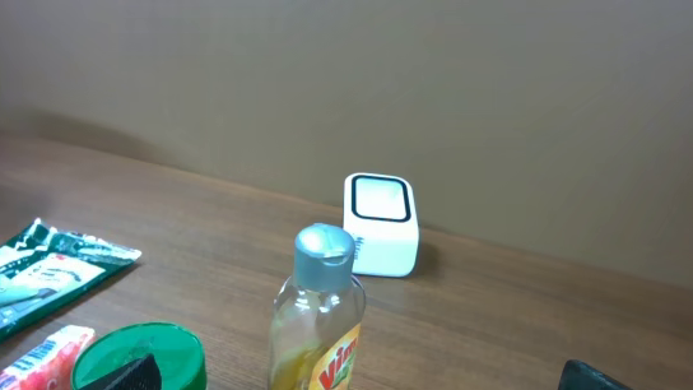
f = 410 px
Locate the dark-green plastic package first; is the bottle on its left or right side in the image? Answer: right
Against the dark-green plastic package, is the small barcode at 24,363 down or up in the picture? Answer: down
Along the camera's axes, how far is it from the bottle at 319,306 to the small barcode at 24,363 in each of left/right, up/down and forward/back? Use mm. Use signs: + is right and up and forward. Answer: -181, -42, 37
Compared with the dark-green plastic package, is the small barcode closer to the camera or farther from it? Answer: closer
